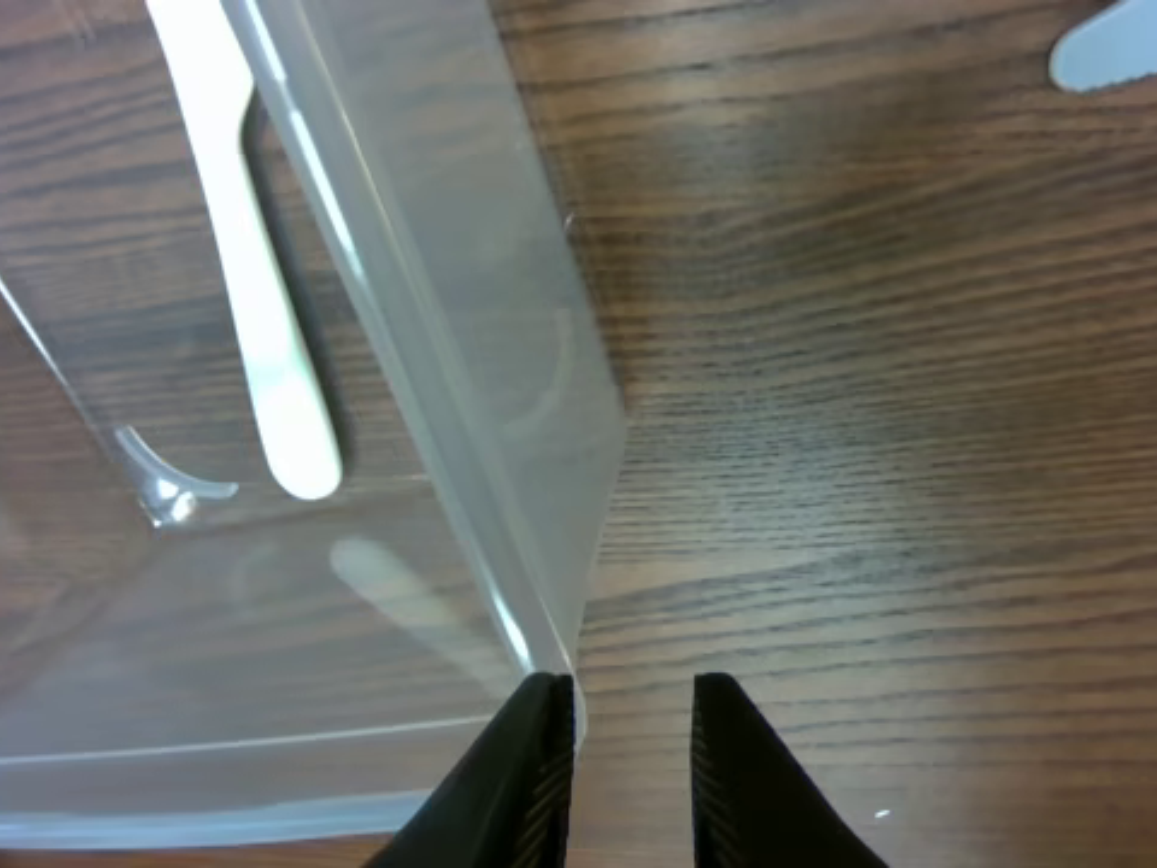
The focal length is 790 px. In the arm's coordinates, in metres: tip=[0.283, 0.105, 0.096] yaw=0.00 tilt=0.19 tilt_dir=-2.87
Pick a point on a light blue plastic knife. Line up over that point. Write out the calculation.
Light blue plastic knife: pixel (1146, 37)
Spot straight below the gripper: (700, 376)
Error right in the image ≈ 0.076 m
Error up in the image ≈ 0.074 m
Image right, in the arm's axes = (cos(yaw), sin(yaw)) = (cos(0.00), sin(0.00)) = (1.000, 0.000)
Image up, in the arm's axes = (-sin(yaw), cos(yaw)) = (0.000, 1.000)
Move = error right × image right + error up × image up = 0.076 × (1.000, 0.000) + 0.074 × (0.000, 1.000) = (0.076, 0.074) m
Target = tip + move = (0.283, 0.105) + (0.076, 0.074) = (0.359, 0.179) m
Distance to move = √(0.076² + 0.074²) = 0.106 m
Lined up already (within 0.02 m)? 0.106 ≥ 0.02, so no
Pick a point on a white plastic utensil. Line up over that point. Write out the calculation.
White plastic utensil: pixel (215, 80)
Spot straight below the gripper: (700, 376)
Error right in the image ≈ -0.111 m
Error up in the image ≈ 0.064 m
Image right, in the arm's axes = (cos(yaw), sin(yaw)) = (cos(0.00), sin(0.00)) = (1.000, 0.000)
Image up, in the arm's axes = (-sin(yaw), cos(yaw)) = (0.000, 1.000)
Move = error right × image right + error up × image up = -0.111 × (1.000, 0.000) + 0.064 × (0.000, 1.000) = (-0.111, 0.064) m
Target = tip + move = (0.283, 0.105) + (-0.111, 0.064) = (0.172, 0.169) m
Distance to move = √((-0.111)² + 0.064²) = 0.128 m
Lined up already (within 0.02 m)? 0.128 ≥ 0.02, so no
